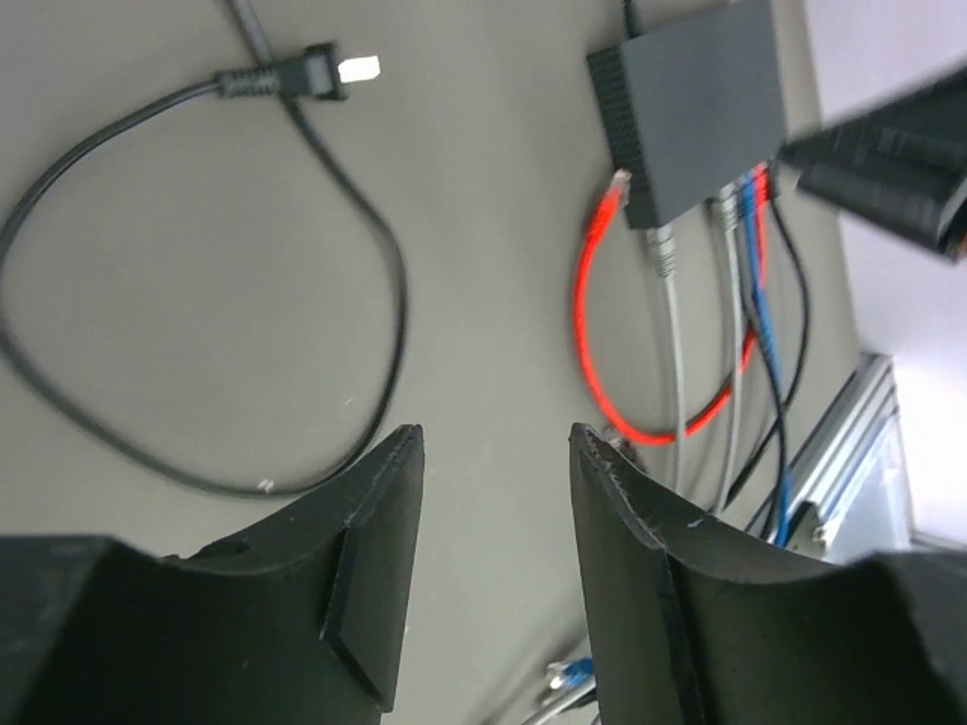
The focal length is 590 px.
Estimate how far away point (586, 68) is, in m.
0.319
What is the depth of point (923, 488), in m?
0.706
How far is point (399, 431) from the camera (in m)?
0.140
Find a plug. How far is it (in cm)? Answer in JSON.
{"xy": [318, 74], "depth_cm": 21.0}
